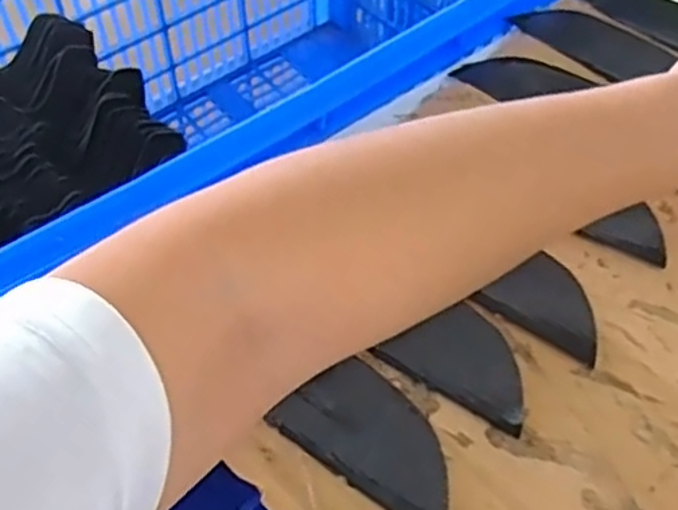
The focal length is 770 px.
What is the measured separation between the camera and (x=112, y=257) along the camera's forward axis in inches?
8.26

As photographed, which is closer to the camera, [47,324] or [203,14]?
[47,324]

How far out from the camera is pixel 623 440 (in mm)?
333

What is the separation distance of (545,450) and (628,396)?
4.4 centimetres

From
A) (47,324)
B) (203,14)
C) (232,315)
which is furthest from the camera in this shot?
(203,14)

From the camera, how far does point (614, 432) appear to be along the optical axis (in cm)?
33.5

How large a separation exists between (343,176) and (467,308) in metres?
0.144

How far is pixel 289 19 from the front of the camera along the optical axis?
1.020 m

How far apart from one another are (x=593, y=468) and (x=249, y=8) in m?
0.774

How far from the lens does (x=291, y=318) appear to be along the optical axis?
23.0 centimetres

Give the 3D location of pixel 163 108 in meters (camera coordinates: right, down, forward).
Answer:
(-0.228, -0.190, 0.968)

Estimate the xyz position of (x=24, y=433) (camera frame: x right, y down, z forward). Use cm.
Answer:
(-6.9, 3.9, 16.8)

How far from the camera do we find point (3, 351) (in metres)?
0.178

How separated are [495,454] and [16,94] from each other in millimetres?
583

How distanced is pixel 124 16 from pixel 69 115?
0.617ft

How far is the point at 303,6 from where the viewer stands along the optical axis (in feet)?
3.352

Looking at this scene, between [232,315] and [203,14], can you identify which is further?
[203,14]

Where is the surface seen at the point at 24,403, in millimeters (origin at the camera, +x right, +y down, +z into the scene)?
(-70, 33, 171)

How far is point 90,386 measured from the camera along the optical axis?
0.589 feet

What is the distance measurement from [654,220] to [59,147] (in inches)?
20.02

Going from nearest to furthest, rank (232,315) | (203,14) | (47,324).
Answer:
1. (47,324)
2. (232,315)
3. (203,14)

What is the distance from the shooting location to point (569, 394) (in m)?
0.344
